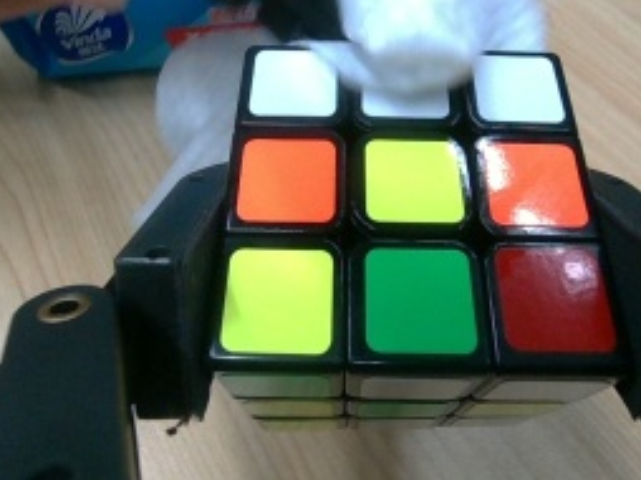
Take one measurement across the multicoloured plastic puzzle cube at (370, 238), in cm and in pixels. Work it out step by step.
True span ~ 4.9 cm
Edges: (225, 238), (599, 238)
Span in pixels = 599 - 225 = 374 px
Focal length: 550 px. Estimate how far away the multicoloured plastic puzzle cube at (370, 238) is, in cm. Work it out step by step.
Depth = focal length * true span / span in pixels = 550 * 4.9 / 374 = 7.2 cm
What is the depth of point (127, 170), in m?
0.214
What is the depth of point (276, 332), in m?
0.065
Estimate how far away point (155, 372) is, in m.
0.063
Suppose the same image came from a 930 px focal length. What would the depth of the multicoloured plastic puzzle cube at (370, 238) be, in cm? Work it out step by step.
Depth = focal length * true span / span in pixels = 930 * 4.9 / 374 = 12.2 cm
